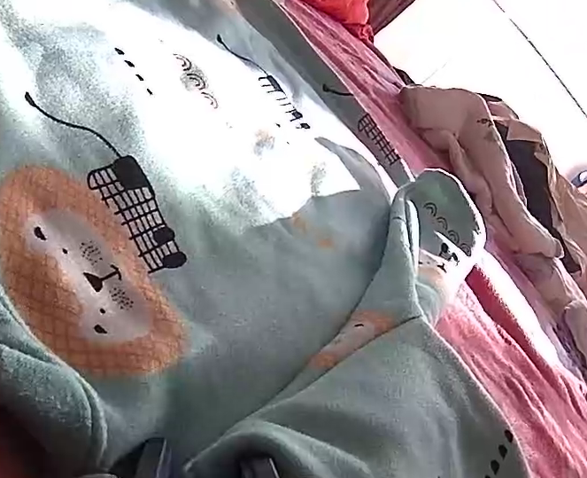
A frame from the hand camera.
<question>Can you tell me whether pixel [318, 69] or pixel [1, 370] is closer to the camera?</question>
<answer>pixel [1, 370]</answer>
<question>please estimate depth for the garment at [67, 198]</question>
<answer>7.0 inches</answer>
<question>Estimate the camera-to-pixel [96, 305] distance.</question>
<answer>6.3 inches</answer>
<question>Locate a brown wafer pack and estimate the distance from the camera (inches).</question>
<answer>brown wafer pack not visible</answer>
